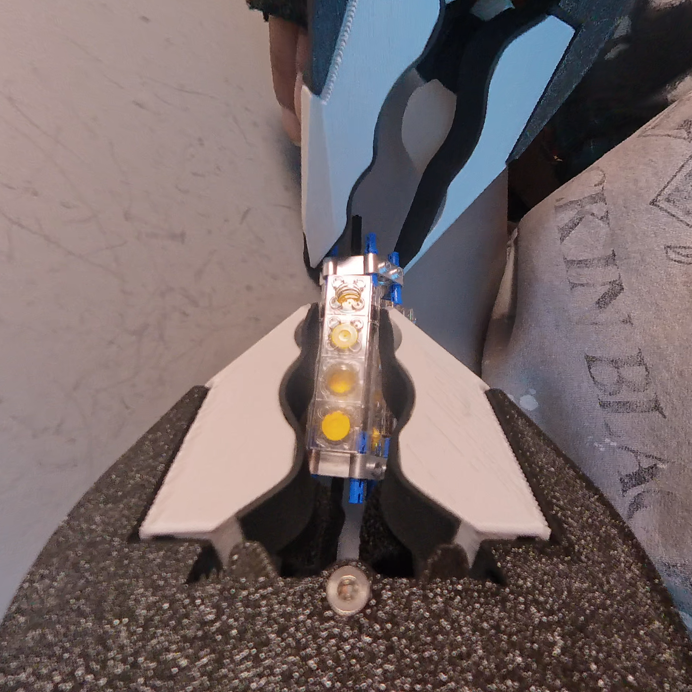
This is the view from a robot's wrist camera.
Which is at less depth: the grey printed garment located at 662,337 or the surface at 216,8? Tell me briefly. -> the surface at 216,8
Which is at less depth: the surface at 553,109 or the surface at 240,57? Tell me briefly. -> the surface at 553,109
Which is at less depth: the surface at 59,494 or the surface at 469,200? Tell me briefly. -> the surface at 59,494
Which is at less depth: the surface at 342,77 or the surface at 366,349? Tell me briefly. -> the surface at 342,77
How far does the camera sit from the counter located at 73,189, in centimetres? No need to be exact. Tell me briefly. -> 11 cm or so.
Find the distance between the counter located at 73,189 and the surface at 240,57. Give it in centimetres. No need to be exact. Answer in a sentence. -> The distance is about 9 cm.
